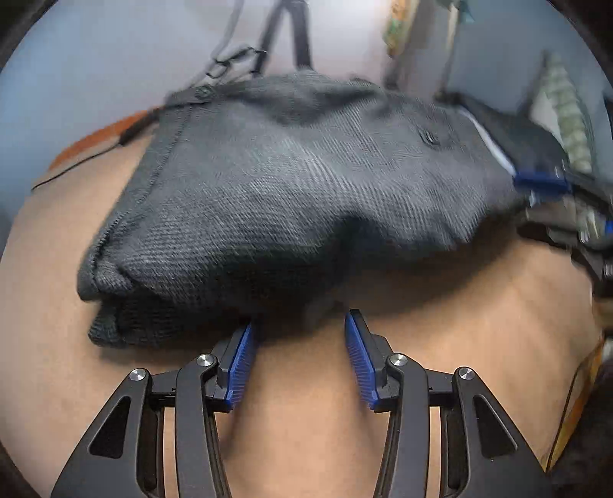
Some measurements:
Between the spot at [224, 246] and the spot at [112, 149], the lens is nearest to the spot at [224, 246].
From the lens, the spot at [259, 263] is about 3.8 inches away.
Measured in 3D, the distance from the spot at [344, 107] to the spot at [224, 246] is 8.3 inches.
Judging by eye, the spot at [343, 126] is 7.9 inches from the camera.
The straight-line distance between the spot at [112, 149] and the spot at [259, 76] is 8.3 inches.
Depth comparison of the spot at [323, 405] and the spot at [344, 107]: the farther is the spot at [344, 107].
The real-world distance between the spot at [259, 263] and the spot at [323, 405] is approximately 3.2 inches.
